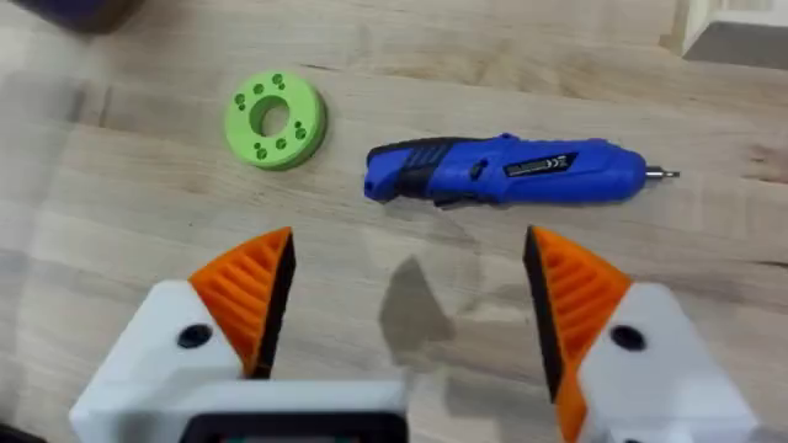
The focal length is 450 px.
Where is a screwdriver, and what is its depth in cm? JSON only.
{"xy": [505, 169], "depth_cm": 32.0}
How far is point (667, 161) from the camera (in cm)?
34.0
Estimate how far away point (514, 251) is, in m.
0.351
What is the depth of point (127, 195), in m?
0.428
